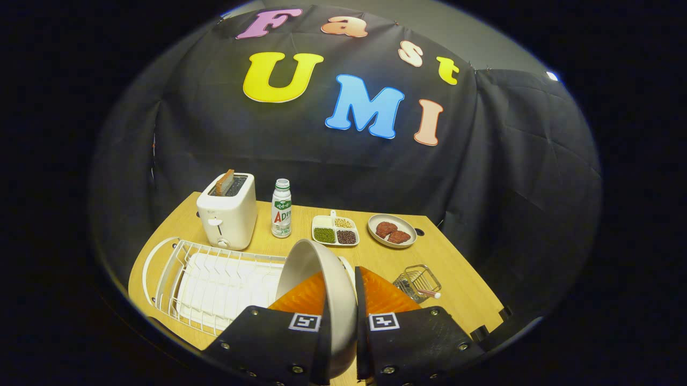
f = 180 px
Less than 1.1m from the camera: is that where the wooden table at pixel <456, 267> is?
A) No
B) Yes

B)

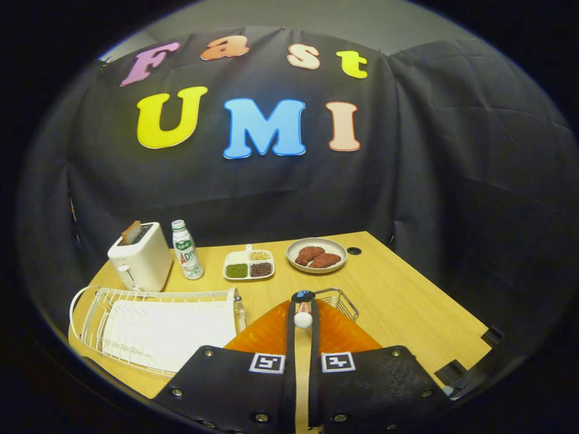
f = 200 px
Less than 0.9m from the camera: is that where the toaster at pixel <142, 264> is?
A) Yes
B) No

A)

